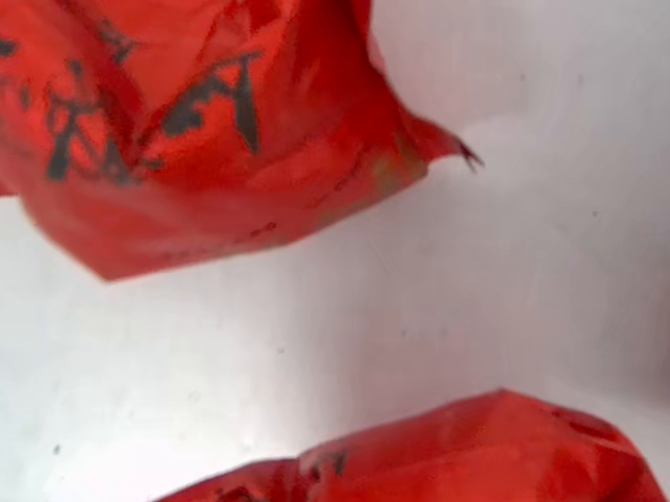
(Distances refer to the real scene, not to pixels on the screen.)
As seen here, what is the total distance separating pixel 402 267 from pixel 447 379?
0.77 inches

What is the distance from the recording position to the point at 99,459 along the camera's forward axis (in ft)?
0.454

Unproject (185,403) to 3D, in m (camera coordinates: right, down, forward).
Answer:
(-0.028, 0.026, 0.132)

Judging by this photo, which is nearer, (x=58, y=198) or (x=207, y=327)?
(x=58, y=198)

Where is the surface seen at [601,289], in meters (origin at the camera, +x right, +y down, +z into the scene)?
(0.043, 0.006, 0.113)

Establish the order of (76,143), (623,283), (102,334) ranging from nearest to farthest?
(76,143)
(623,283)
(102,334)

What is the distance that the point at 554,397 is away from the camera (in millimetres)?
117

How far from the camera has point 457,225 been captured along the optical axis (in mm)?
116

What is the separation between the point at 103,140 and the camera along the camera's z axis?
81 mm

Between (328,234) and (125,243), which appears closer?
(125,243)

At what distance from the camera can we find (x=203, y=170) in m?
0.082

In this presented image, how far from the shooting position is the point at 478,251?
0.116m

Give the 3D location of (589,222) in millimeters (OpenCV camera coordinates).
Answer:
(41, -4, 111)

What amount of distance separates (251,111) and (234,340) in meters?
0.057

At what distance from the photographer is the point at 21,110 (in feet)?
0.273

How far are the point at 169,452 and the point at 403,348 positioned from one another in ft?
0.163

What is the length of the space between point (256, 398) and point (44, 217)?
5.3 centimetres

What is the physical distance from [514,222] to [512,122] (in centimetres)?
1.5

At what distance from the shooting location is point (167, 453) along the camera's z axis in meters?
0.135

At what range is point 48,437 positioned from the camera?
0.140 meters

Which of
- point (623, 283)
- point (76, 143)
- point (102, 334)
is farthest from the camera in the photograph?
point (102, 334)

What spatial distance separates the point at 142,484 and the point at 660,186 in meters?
0.106
